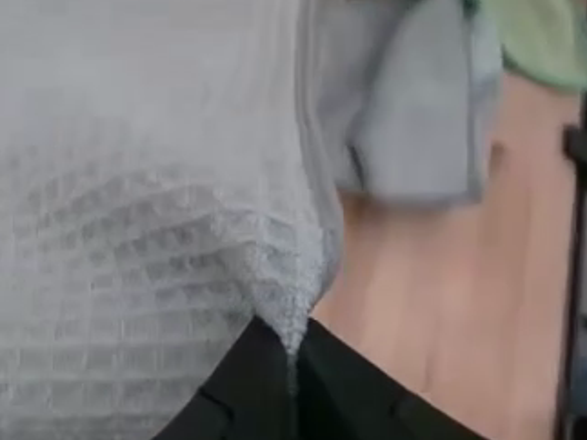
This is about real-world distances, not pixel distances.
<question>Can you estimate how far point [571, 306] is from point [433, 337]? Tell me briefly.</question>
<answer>~0.141 m</answer>
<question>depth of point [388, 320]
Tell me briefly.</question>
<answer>Somewhere near 0.302 m.</answer>
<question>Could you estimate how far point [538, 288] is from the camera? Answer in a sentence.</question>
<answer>I'd say 0.391 m.</answer>
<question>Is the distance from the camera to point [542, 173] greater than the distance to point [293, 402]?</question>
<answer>Yes</answer>
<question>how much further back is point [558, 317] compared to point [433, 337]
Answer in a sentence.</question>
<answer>Point [558, 317] is farther by 0.076 m.</answer>
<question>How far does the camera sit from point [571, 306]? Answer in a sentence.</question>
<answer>The camera is 0.408 m from point [571, 306].</answer>
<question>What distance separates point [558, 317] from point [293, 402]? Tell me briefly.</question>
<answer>Roughly 0.352 m.</answer>
